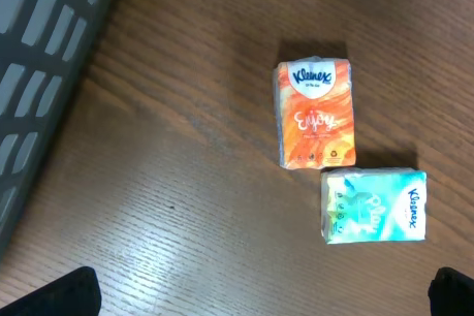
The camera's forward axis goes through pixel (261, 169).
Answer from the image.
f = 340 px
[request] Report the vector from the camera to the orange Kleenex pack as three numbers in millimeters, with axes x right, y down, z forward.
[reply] (35, -62, 229)
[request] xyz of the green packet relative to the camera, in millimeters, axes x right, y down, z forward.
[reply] (79, 21, 236)
